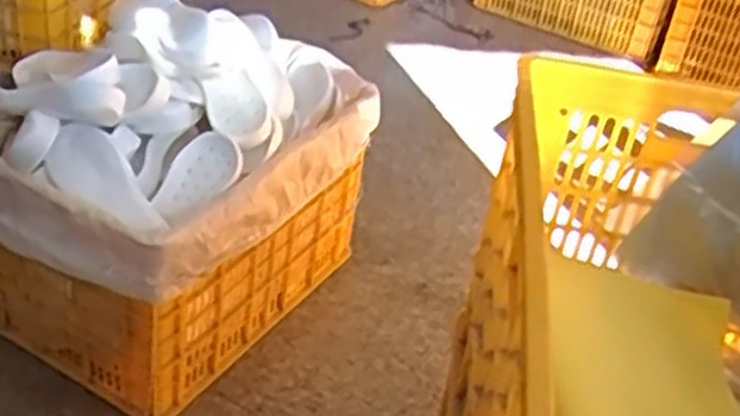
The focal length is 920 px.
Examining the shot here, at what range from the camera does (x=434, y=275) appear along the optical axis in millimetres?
2012

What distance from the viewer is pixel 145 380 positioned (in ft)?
4.92

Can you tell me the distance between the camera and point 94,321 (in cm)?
147.7

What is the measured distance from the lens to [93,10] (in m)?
1.70

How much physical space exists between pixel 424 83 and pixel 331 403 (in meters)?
1.28

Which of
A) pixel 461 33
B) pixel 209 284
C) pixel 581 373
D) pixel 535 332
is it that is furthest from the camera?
pixel 461 33

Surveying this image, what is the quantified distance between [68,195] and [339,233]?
2.143 feet

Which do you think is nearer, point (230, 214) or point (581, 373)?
point (581, 373)

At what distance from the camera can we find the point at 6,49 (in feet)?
5.29

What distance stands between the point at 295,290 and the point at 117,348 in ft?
1.44

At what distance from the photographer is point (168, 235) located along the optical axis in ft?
4.44

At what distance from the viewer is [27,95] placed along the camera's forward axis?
57.04 inches

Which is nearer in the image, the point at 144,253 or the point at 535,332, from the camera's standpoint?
the point at 535,332

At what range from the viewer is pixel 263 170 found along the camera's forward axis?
4.769 ft

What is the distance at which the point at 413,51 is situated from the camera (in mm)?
2811

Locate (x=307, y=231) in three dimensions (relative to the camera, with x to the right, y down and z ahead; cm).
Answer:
(-12.0, 4.4, 175.4)

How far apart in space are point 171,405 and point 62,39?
67.5cm

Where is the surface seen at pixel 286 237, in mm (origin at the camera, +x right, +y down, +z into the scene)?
(-155, 54, 1693)

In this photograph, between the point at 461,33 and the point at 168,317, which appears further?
the point at 461,33

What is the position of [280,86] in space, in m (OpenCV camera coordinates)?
(-0.158, -0.214, 1.605)

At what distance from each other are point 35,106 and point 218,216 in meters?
0.34

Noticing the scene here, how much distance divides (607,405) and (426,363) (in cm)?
75.5

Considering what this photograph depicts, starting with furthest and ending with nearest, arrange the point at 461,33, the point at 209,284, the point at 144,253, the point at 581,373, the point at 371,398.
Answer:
1. the point at 461,33
2. the point at 371,398
3. the point at 209,284
4. the point at 144,253
5. the point at 581,373
